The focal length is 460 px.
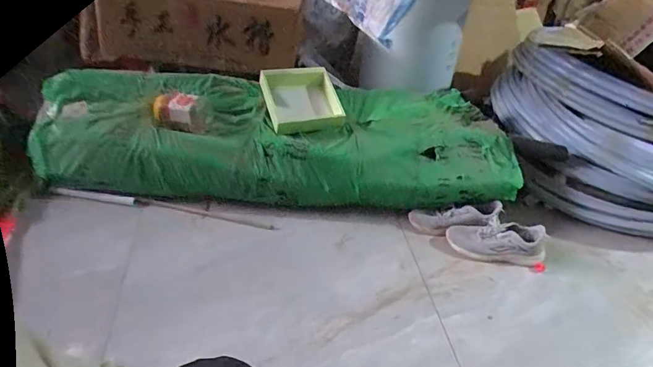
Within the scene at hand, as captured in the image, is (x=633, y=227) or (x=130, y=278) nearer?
(x=130, y=278)

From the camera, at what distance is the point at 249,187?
1.39 metres

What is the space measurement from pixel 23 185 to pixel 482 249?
1411mm

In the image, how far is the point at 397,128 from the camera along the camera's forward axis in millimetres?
1486

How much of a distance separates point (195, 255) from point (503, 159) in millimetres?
984

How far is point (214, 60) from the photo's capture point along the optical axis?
1.55 meters

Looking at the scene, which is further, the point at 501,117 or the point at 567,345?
the point at 501,117

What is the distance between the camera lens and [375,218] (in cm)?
143.4

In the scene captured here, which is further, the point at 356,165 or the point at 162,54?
the point at 162,54

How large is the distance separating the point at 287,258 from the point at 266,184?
25.3 cm

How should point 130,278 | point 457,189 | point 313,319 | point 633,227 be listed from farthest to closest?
point 633,227
point 457,189
point 130,278
point 313,319

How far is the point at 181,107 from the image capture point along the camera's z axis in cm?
133.1

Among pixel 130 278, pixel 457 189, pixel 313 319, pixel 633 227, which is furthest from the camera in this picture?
pixel 633 227

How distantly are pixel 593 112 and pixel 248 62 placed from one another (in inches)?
47.51

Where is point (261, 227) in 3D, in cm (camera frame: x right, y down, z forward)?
(-19.6, 13.3, 137.8)

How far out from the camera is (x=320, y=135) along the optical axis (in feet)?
4.80

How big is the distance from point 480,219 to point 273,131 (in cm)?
69.5

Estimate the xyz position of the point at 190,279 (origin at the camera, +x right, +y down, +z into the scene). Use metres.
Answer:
(-0.361, 0.255, 1.215)

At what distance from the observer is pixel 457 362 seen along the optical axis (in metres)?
1.09

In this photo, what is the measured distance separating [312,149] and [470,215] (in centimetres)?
53.1

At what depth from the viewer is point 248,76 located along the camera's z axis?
1574mm

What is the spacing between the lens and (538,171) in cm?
159.9

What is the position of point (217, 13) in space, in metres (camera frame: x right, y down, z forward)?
(-0.327, -0.510, 1.369)
